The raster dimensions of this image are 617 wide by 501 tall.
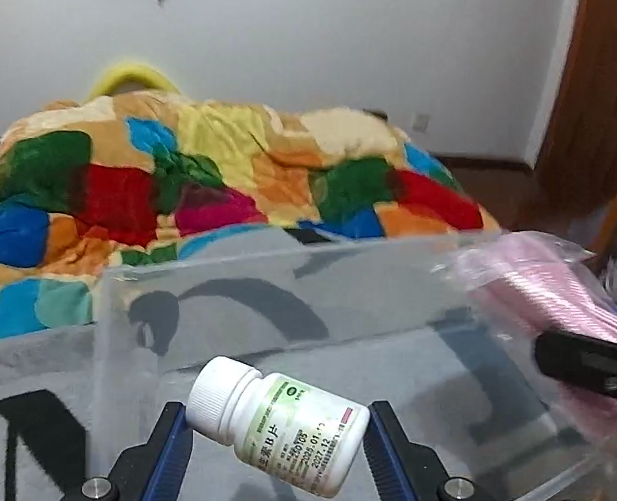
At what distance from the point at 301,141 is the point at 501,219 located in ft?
4.492

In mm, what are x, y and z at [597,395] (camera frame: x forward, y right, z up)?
(112, 109, -48)

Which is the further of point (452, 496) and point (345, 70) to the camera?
point (345, 70)

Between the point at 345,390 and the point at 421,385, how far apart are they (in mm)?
49

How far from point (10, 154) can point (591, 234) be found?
2013 millimetres

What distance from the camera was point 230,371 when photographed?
110 millimetres

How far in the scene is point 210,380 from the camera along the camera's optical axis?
0.350 feet

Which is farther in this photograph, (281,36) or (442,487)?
(281,36)

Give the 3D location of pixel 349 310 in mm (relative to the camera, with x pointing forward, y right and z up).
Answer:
(238, 25, -36)

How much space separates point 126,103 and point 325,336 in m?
0.615

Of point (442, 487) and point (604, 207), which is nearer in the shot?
point (442, 487)

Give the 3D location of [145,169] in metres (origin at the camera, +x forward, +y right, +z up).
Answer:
(0.584, -0.252, 0.134)

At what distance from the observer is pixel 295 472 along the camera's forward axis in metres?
0.095

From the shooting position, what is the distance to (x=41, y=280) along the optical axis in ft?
1.366

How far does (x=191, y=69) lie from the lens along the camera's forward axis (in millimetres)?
1406

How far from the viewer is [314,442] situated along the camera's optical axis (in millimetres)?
95

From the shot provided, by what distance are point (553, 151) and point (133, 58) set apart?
2214 millimetres

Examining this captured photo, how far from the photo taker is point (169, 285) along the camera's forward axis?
19.1cm

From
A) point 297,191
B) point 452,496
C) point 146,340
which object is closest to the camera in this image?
point 452,496

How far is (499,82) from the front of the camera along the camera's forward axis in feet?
6.131

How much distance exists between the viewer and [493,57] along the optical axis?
176.2 centimetres

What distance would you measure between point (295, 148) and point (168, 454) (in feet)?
2.276

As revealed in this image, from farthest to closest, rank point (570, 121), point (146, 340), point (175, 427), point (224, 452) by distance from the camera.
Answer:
point (570, 121), point (146, 340), point (224, 452), point (175, 427)
